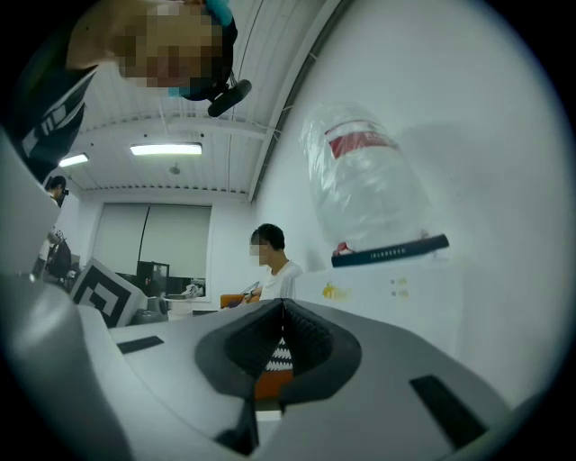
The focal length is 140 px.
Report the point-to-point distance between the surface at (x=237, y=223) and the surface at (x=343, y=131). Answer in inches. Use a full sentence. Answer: The distance from the surface at (x=237, y=223) to the surface at (x=343, y=131) is 105.3 inches.
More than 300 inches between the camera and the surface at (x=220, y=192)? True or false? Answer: false
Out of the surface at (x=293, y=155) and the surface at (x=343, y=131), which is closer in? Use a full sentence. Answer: Of the surface at (x=293, y=155) and the surface at (x=343, y=131), nearest the camera position is the surface at (x=343, y=131).
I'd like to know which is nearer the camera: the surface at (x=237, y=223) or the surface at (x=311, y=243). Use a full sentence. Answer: Between the surface at (x=237, y=223) and the surface at (x=311, y=243), the lens is nearest to the surface at (x=311, y=243).
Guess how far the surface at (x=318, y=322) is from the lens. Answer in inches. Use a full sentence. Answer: The camera is separated from the surface at (x=318, y=322) by 2.7 inches.
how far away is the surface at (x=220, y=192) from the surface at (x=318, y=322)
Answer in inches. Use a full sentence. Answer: In the real scene, the surface at (x=318, y=322) and the surface at (x=220, y=192) are separated by 125.3 inches, point to point.
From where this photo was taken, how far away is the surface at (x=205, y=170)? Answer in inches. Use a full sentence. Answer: The z-distance from the camera to the surface at (x=205, y=170) is 85.9 inches.
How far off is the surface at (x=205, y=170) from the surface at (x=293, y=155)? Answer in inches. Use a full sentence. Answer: The estimated distance from the surface at (x=205, y=170) to the surface at (x=293, y=155) is 77.5 inches.
